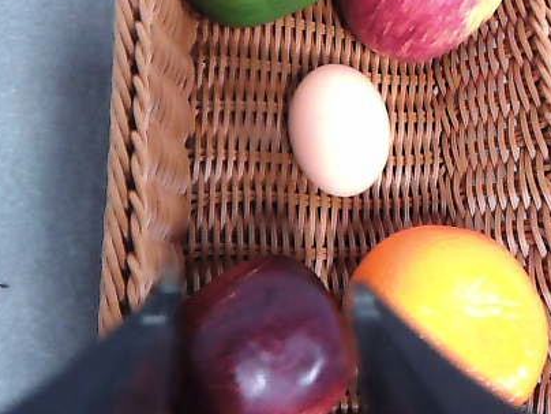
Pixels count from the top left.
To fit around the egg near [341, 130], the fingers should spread 4.3 centimeters.
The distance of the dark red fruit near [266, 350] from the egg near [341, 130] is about 9.7 centimeters.
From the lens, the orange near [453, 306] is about 22.5 centimeters away.
